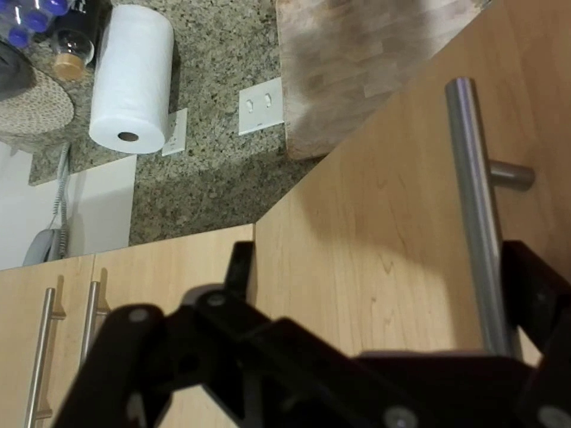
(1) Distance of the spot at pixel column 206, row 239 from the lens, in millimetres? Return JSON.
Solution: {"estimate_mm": 555}
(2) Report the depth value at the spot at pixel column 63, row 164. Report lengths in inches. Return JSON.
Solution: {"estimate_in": 50.3}
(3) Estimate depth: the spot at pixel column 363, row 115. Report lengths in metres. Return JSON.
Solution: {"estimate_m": 0.789}
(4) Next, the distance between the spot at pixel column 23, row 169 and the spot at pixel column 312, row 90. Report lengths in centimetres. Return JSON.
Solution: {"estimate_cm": 105.2}
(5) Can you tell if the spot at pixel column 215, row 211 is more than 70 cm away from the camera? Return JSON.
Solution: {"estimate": true}
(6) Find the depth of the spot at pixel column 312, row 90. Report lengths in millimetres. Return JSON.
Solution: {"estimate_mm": 851}
